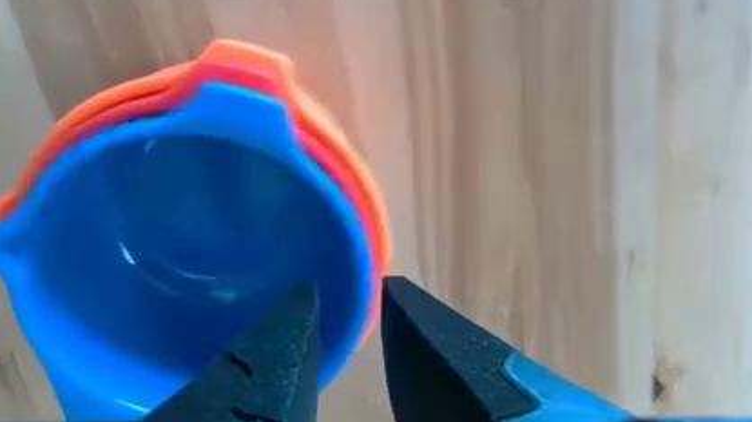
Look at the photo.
the blue measuring cup near <171, 263> lateral offset from jaws:
left 0.05 m
end effector to the blue measuring cup near <171, 263> axial:
0.05 m
